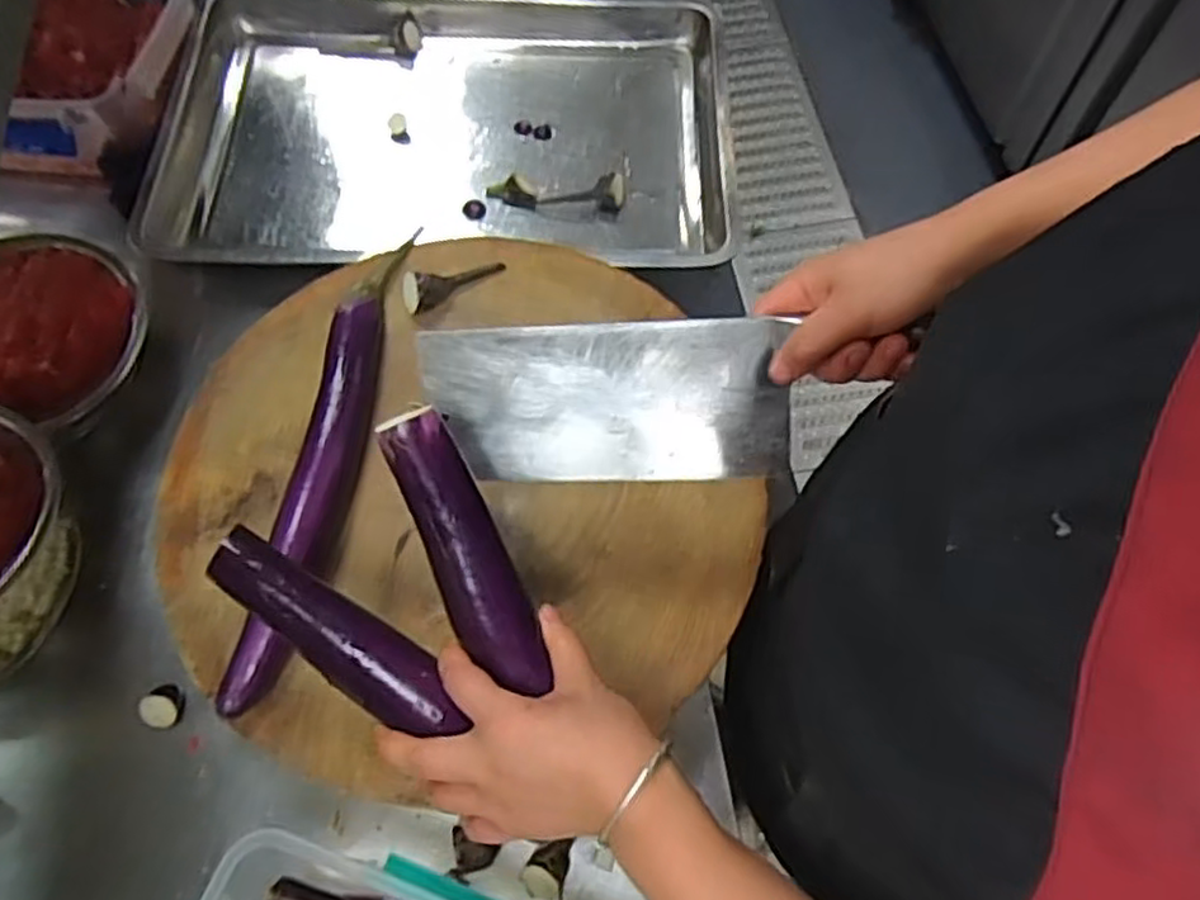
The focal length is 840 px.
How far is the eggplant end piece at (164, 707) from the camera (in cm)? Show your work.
Endpoints: (137, 707), (185, 707)
Actual size ~ 3.8 cm
Size in pixels = 185 - 137 = 48 px
Distance from the camera = focal length * actual size / size in pixels = 840 * 3.8 / 48 = 66.5 cm
